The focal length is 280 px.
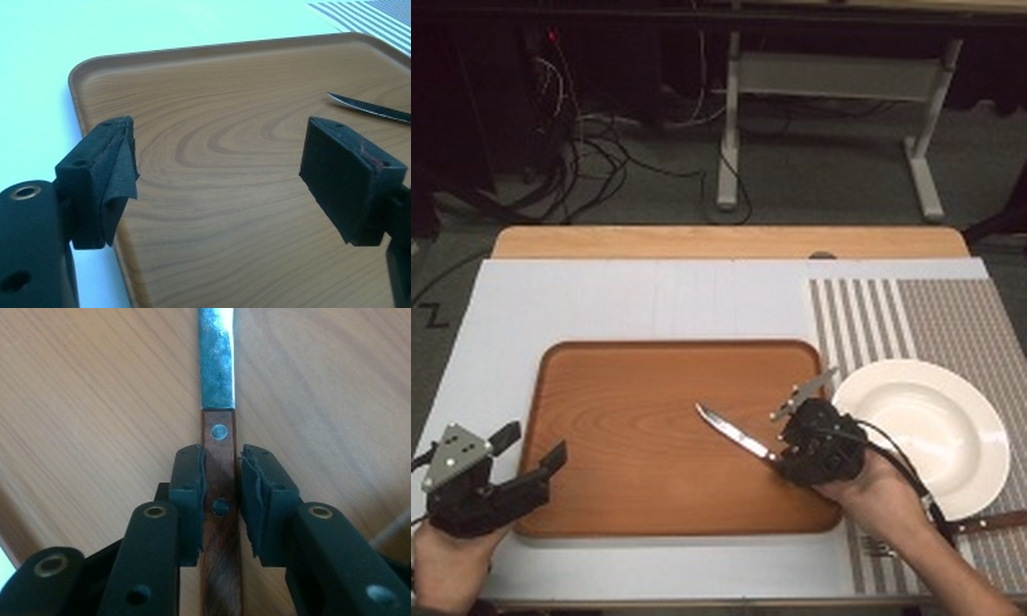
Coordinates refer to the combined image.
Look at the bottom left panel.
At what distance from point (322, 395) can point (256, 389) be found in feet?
0.09

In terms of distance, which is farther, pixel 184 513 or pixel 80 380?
pixel 80 380

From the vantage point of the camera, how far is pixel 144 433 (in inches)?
4.50

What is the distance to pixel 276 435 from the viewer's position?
4.42 inches

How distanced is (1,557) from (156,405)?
0.09m

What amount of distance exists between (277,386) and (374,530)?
67mm

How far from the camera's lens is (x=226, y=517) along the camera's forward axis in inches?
3.60

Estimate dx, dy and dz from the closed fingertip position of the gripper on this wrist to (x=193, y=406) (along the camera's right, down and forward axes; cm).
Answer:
(-1.2, -2.9, 0.2)

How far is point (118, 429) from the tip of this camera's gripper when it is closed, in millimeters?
47

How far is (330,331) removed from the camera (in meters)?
0.12

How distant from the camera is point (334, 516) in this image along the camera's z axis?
0.07m

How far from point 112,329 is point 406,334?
0.401ft

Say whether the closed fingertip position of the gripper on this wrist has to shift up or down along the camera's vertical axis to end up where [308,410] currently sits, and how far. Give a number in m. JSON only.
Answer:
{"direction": "up", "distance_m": 0.027}

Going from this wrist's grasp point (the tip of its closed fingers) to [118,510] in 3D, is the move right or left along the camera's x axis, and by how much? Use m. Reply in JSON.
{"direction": "left", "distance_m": 0.042}

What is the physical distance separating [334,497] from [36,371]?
0.13 metres

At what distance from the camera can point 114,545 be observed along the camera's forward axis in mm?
70

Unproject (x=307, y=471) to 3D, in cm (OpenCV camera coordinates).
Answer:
(4.0, 0.4, 11.0)

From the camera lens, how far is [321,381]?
0.11 metres

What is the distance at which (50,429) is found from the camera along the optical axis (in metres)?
0.12

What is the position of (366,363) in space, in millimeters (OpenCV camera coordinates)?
(65, -40, 114)

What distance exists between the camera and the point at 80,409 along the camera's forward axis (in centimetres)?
11.6

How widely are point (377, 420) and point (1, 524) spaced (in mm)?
157

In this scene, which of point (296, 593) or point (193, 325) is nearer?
point (296, 593)

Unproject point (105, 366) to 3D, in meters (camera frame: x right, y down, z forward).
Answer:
(-0.042, -0.041, 0.118)
